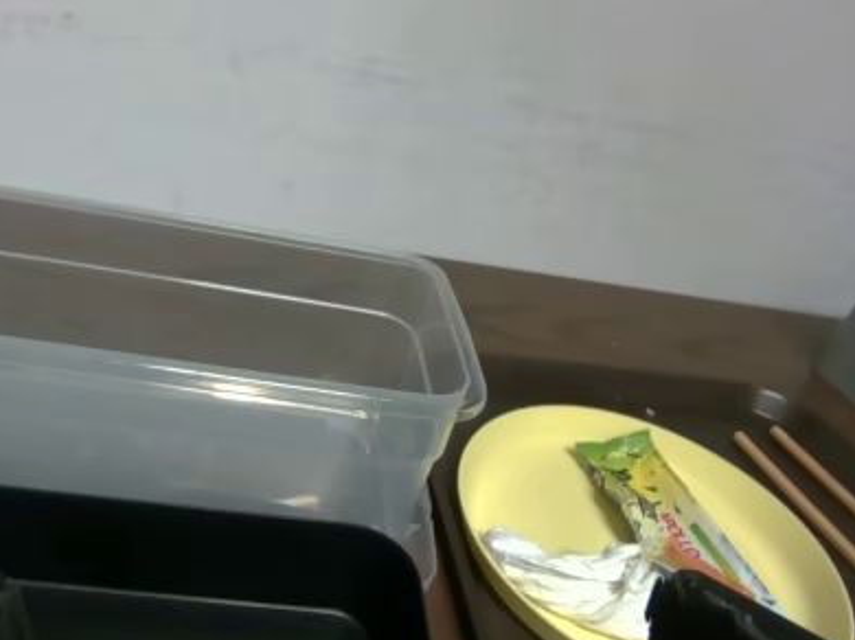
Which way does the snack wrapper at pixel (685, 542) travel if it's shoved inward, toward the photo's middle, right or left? Left
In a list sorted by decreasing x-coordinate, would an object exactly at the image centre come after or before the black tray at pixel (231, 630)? Before
